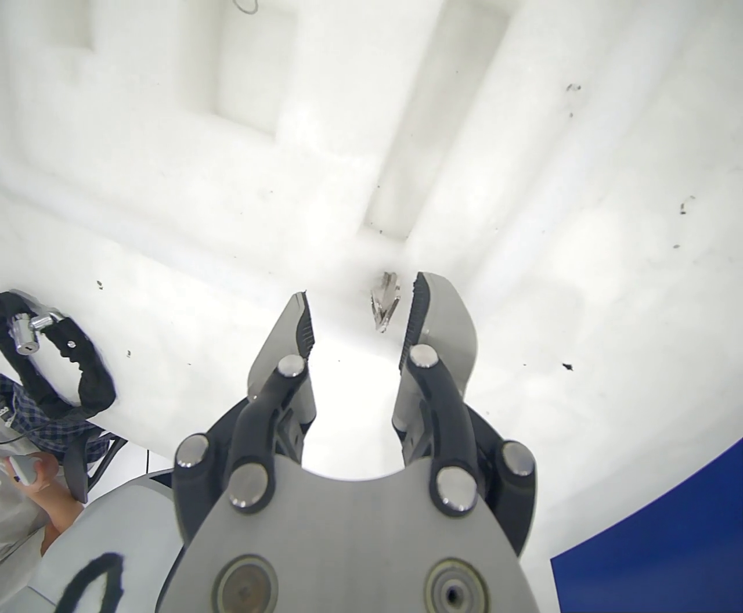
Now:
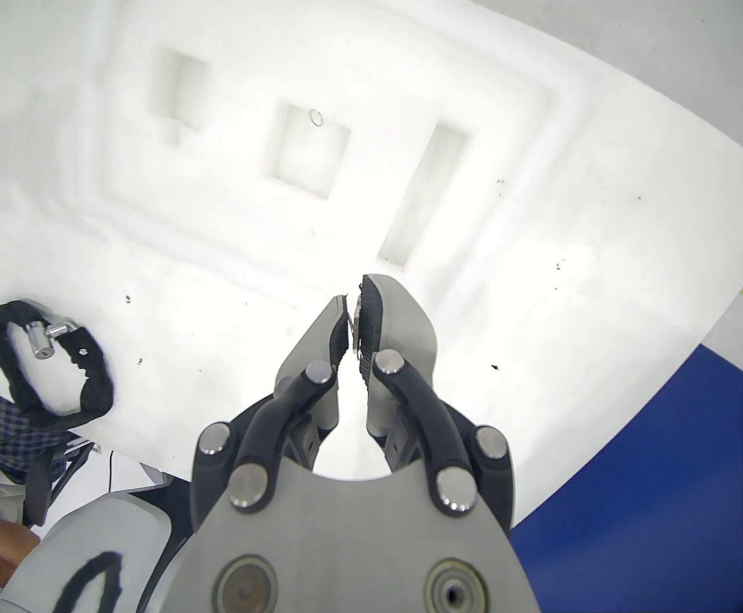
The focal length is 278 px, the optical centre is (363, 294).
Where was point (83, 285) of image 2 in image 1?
[57, 271]
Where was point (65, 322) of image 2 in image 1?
[50, 313]
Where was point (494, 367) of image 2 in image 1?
[567, 366]
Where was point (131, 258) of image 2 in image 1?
[91, 236]
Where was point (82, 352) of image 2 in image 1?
[71, 344]
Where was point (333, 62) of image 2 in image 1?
out of view
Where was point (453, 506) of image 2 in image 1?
on the gripper
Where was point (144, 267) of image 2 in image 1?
[106, 246]
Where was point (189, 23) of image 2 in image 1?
out of view
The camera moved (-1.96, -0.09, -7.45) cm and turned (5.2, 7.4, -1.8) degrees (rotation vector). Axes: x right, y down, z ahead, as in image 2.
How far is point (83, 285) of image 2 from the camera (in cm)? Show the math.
In image 1: (57, 271)
Lens distortion: too large to triangulate
Depth by eye ≈ 28.3 cm
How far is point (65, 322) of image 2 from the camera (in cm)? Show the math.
In image 1: (50, 313)
Lens distortion: too large to triangulate
Depth by eye ≈ 29.8 cm
